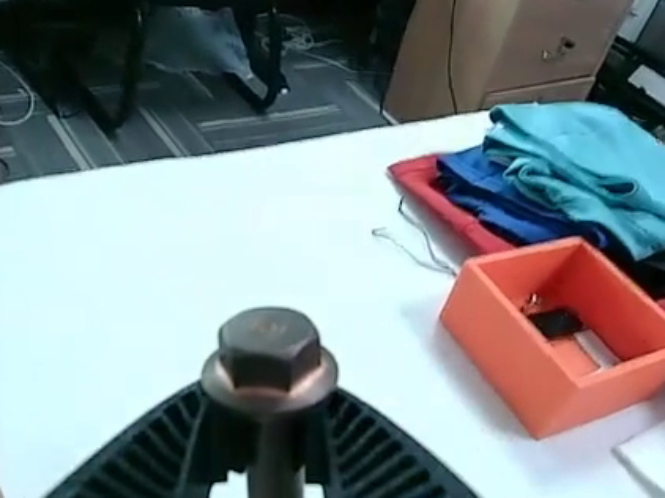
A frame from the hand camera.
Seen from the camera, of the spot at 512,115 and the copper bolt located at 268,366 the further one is the spot at 512,115.
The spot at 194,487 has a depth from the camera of 10 centimetres.
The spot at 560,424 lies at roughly 41 centimetres from the camera.
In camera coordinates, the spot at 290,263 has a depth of 48 centimetres.
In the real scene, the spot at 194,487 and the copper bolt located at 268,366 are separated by 2 centimetres, point to point.
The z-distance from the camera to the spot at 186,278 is 44 centimetres.
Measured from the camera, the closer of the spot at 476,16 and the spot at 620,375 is the spot at 620,375.
